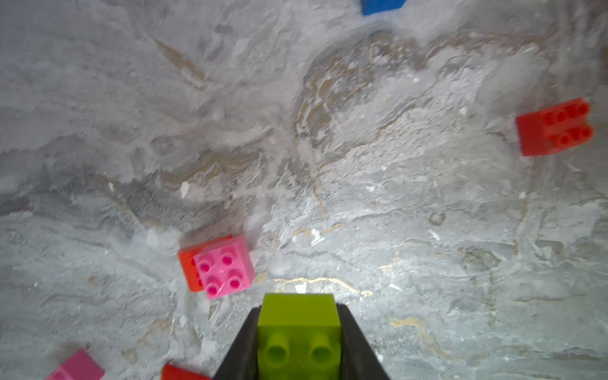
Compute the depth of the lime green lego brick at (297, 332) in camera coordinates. 72 mm.
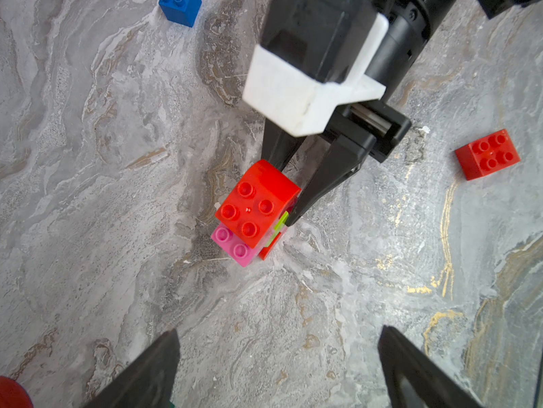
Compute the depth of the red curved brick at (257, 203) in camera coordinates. 153 mm.
